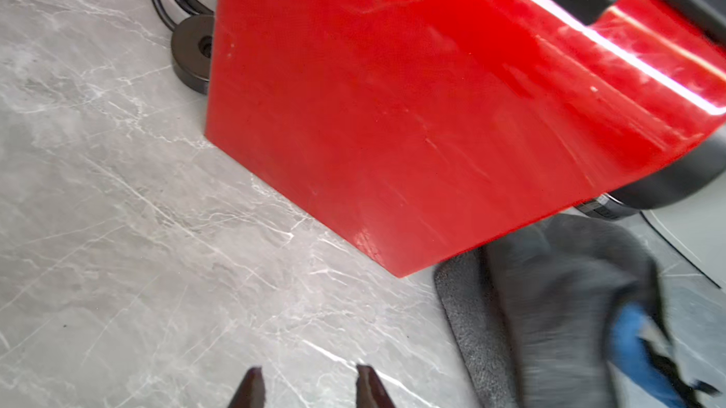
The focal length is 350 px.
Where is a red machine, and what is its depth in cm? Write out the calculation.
Position in the image: (418, 96)
Endpoints: (217, 5), (639, 179)
Size in pixels = sqrt((639 - 217)^2 + (179 - 5)^2) = 456 px
True size ≈ 18.0 cm
Distance = focal length * true size / size in pixels = 350 * 18.0 / 456 = 13.8 cm
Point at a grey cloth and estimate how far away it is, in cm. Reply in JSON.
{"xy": [532, 295], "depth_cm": 24.8}
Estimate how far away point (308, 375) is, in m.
0.223
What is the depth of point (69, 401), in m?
0.187
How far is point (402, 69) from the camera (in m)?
0.138
